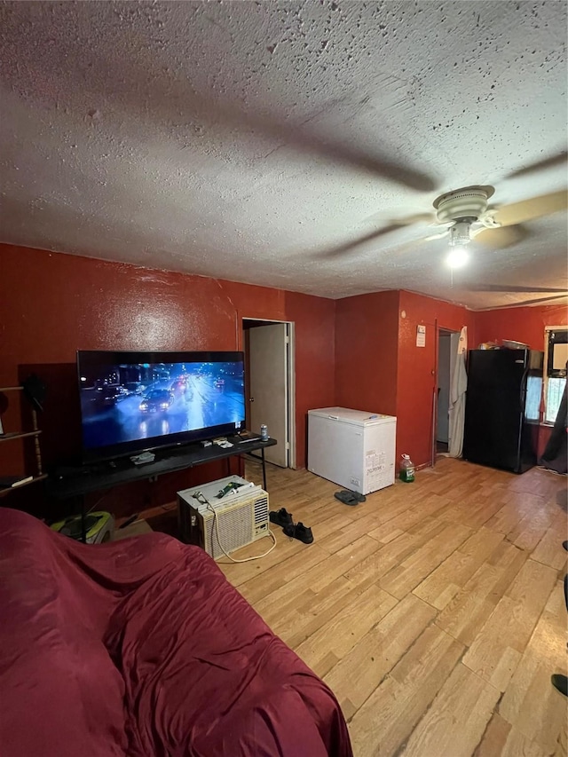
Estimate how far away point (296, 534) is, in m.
2.544
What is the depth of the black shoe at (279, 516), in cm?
277.7
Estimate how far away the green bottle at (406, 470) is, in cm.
367.6
